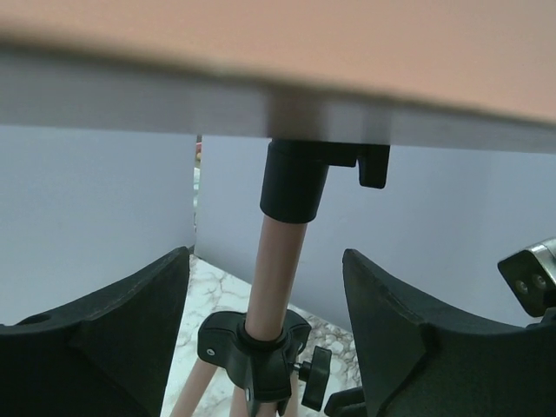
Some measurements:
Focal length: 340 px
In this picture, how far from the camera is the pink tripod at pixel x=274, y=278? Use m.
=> roughly 0.155 meters
